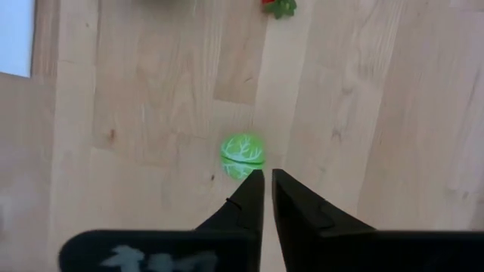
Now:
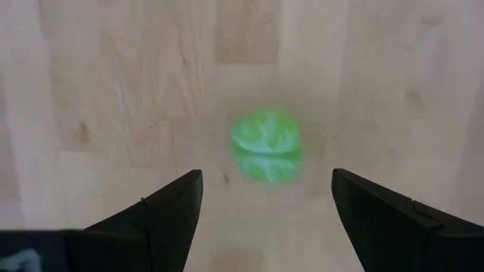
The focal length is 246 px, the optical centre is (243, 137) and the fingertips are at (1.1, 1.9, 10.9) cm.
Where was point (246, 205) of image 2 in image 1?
[224, 198]
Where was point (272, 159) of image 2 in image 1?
[246, 165]
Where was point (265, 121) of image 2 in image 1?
[243, 140]
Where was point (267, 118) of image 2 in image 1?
[245, 138]
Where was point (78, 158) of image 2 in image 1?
[104, 154]
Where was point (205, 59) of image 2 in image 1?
[207, 96]
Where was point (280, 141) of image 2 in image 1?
[251, 154]
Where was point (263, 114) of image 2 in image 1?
[242, 135]
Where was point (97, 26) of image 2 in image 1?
[136, 65]
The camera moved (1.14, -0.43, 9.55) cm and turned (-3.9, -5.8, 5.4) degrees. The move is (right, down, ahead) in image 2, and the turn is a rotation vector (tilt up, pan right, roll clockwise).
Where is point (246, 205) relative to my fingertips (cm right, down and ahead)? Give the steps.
In image 1: (224, 198)
Lens distortion: small
Without the rotation = (224, 198) rotated by (3.9, 5.8, -5.4) degrees = (254, 181)
Disparity in y = 181 - 205 = -24 px
Pixels from centre = 181 - 137 = 44 px
Depth = (focal length * move down - pixels from centre * move ahead) / disparity = (246 * (-0.43) - 44 * 9.55) / (-24) = (-105.78 - 420.2) / (-24) = -525.98 / (-24) = 21.9 cm
Right of the camera = (x - centre x) * depth / focal length = (246 - 243) * 21.9 / 246 = 0.3 cm
Down from the camera = (y - centre y) * depth / focal length = (205 - 137) * 21.9 / 246 = 6.1 cm
Offset = (right, down, depth) - fingertips = (0.3, 6.1, 21.9) - (1.1, 1.9, 10.9) = (-0.8, 4.2, 11.0) cm
Would closing now pinch that exact spot? no
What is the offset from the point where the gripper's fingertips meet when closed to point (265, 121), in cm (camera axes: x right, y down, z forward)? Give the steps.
In image 1: (243, 140)
Lens distortion: small
Without the rotation = (243, 140) rotated by (3.9, 5.8, -5.4) degrees = (267, 122)
Disparity in x = 267 - 265 = 2 px, too small to triangulate
Depth by eye ≈ 15.8 cm
Right of the camera = (x - centre x) * depth / focal length = (265 - 243) * 15.8 / 246 = 1.4 cm
Down from the camera = (y - centre y) * depth / focal length = (121 - 137) * 15.8 / 246 = -1.0 cm
Offset = (right, down, depth) - fingertips = (1.4, -1.0, 15.8) - (1.1, 1.9, 10.9) = (0.3, -2.9, 4.9) cm
Would closing now pinch that exact spot? no
